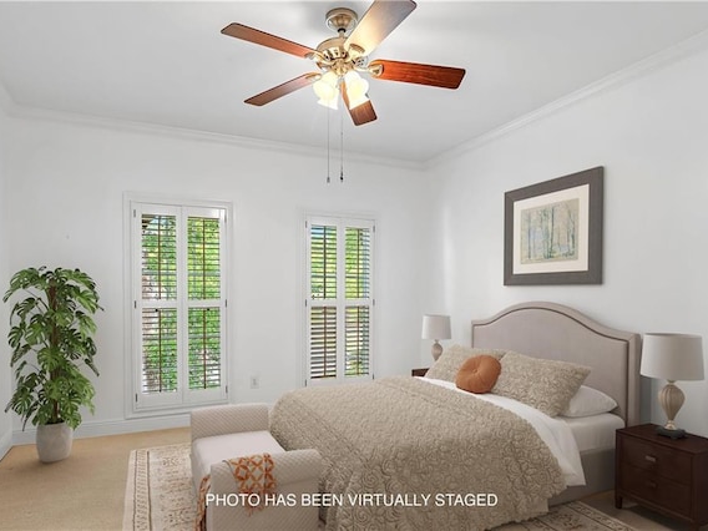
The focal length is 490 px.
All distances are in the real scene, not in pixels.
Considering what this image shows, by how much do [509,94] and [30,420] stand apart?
15.6 feet

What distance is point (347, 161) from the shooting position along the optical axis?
5.44m

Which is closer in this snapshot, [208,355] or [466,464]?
[466,464]

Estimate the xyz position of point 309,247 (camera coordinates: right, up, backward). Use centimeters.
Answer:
(-47, 19, -520)

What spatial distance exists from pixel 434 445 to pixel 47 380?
2.97 m

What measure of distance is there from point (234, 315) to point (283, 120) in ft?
6.35

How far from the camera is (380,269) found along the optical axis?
5549 mm

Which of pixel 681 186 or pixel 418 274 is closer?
pixel 681 186

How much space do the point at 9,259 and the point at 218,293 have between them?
5.69ft

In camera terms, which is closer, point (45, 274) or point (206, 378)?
point (45, 274)

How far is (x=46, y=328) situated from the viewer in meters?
3.59

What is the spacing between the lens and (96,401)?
14.1 ft

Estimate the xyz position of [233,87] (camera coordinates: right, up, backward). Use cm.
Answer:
(-90, 133, -366)

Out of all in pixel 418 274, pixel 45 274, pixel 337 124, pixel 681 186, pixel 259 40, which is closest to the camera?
pixel 259 40

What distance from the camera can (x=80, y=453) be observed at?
3.86m

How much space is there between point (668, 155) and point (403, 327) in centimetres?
324

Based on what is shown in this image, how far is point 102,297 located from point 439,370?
3.00m

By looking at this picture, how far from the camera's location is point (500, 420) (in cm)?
276

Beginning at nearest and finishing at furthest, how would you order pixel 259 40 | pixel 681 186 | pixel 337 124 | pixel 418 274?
pixel 259 40, pixel 681 186, pixel 337 124, pixel 418 274

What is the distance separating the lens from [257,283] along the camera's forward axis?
16.2ft

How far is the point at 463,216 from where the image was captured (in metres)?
5.11

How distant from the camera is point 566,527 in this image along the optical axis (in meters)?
2.68

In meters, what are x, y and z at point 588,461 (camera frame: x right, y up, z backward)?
(1.44, -1.21, -3.01)
